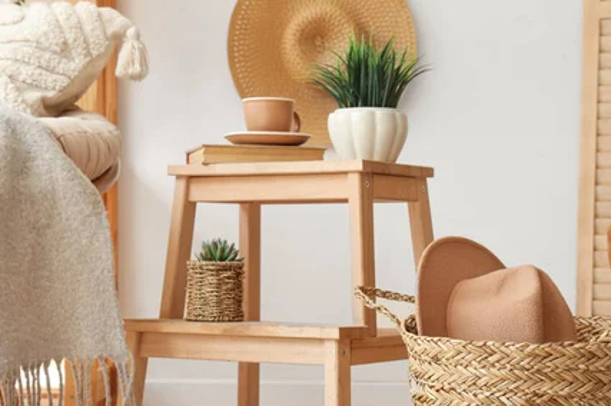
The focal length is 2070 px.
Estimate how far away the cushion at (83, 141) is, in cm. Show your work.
Endpoints: (41, 117), (95, 181)
True span ~ 13.6 cm
Span in the image = sqrt((95 - 41)**2 + (181 - 117)**2) = 84 px
Distance = focal length * true span / span in the image = 2070 * 13.6 / 84 = 335.1 cm
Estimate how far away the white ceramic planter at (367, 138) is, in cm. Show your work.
Endpoints: (328, 132), (407, 132)
True span ~ 13.0 cm
Span in the image = 407 - 328 = 79 px
Distance = focal length * true span / span in the image = 2070 * 13.0 / 79 = 340.6 cm
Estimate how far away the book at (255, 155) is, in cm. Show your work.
Endpoints: (185, 154), (324, 154)
True span ~ 22.7 cm
Span in the image = 324 - 185 = 139 px
Distance = focal length * true span / span in the image = 2070 * 22.7 / 139 = 338.1 cm
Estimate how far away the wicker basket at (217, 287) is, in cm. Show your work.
Endpoints: (213, 261), (213, 322)
True span ~ 9.8 cm
Span in the image = 322 - 261 = 61 px
Distance = focal length * true span / span in the image = 2070 * 9.8 / 61 = 332.6 cm
